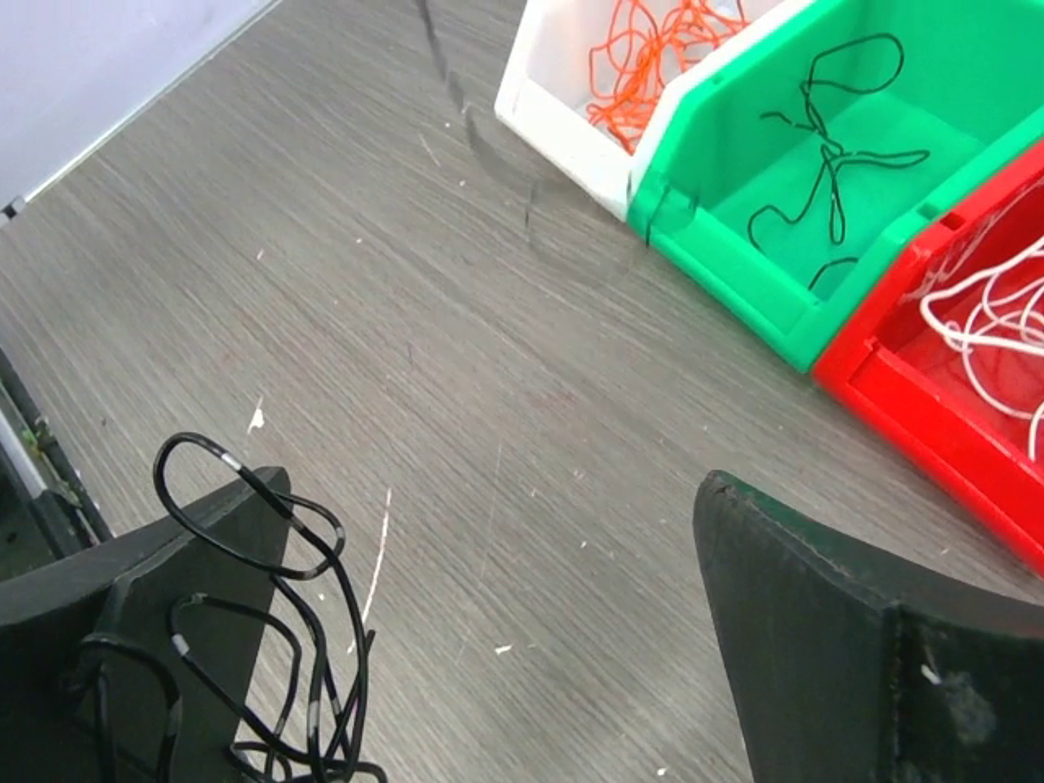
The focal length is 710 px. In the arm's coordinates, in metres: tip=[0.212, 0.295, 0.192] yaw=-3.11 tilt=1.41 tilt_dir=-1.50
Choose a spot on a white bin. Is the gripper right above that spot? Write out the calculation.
White bin: at (545, 85)
Where the gripper would land: (595, 649)
Offset right in the image ≈ 0.001 m
Offset up in the image ≈ 0.306 m
Image right, in the arm's axes = (cos(yaw), sin(yaw)) = (cos(-3.11), sin(-3.11)) = (-1.000, -0.032)
Image up, in the arm's axes = (-sin(yaw), cos(yaw)) = (0.032, -1.000)
Move = offset right × image right + offset up × image up = 0.001 × (-1.000, -0.032) + 0.306 × (0.032, -1.000) = (0.009, -0.306) m
New position = tip + move = (0.212, 0.295) + (0.009, -0.306) = (0.221, -0.011) m
Length of the move = √(0.009² + (-0.306)²) = 0.306 m
Lined up (within 0.02 m)? 0.306 ≥ 0.02, so no
